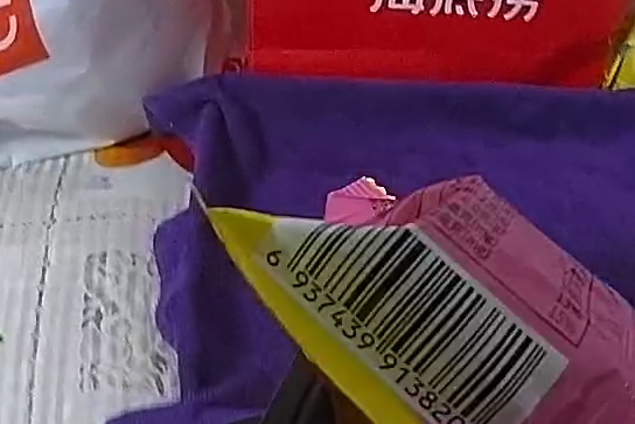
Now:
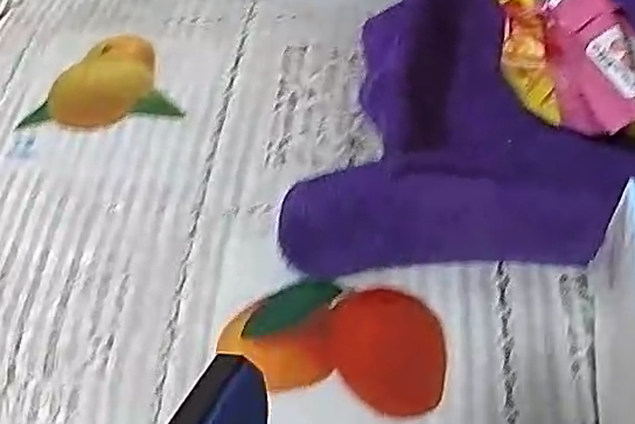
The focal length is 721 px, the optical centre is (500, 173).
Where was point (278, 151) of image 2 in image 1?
[90, 373]
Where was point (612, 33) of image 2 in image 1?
hidden
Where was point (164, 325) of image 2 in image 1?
out of view
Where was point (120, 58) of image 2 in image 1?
out of view
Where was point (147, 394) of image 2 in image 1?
out of view
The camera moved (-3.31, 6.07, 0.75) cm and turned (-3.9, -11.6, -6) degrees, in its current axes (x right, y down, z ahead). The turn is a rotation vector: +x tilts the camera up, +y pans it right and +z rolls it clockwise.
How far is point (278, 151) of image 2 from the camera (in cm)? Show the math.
Same point in image 1: (90, 373)
Lens distortion: too large to triangulate
Estimated depth: about 29.5 cm
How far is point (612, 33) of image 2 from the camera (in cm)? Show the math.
Same point in image 1: hidden, so can't triangulate
Estimated depth: about 27.1 cm
